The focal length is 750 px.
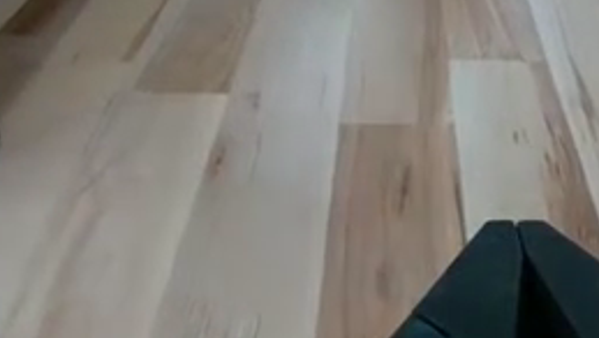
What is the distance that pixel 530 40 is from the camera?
329 mm

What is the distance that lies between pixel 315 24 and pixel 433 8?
5.9cm

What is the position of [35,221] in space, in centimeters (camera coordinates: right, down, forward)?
(-7.9, 1.6, 25.3)

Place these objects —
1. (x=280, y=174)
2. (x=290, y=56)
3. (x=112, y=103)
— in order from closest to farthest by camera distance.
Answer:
(x=280, y=174)
(x=112, y=103)
(x=290, y=56)

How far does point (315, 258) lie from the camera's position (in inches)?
9.10

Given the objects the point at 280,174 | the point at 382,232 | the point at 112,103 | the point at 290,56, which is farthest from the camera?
the point at 290,56

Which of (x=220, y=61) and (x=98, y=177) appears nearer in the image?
(x=98, y=177)

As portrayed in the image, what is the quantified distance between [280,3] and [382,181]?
145mm

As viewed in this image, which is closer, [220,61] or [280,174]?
[280,174]

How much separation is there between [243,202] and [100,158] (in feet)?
0.190

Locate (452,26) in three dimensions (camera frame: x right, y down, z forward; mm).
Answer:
(72, -67, 345)

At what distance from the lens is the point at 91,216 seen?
9.98 inches

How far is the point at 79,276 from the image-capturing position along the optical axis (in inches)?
9.15

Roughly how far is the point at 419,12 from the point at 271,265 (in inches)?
6.96

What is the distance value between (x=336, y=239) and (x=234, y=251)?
31 mm

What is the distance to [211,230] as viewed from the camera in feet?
0.802

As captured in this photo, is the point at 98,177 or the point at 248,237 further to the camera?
the point at 98,177

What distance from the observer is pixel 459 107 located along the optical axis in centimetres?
29.1

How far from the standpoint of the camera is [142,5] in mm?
373

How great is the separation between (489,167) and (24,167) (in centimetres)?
15.8

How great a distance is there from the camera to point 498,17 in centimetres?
35.0

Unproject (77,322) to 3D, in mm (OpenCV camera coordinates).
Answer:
(-58, 41, 219)

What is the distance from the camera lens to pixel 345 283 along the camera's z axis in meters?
0.222
